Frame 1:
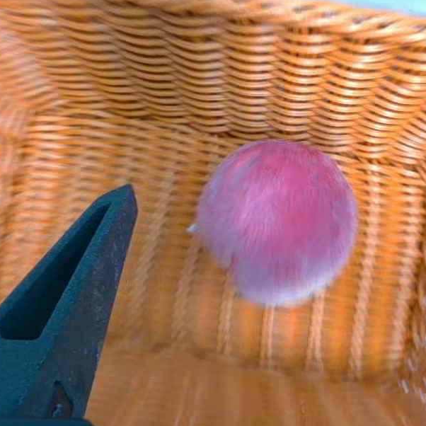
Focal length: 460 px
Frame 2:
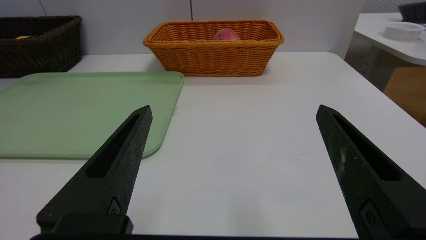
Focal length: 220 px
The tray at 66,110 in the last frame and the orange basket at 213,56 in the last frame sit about 11.7 inches from each other.
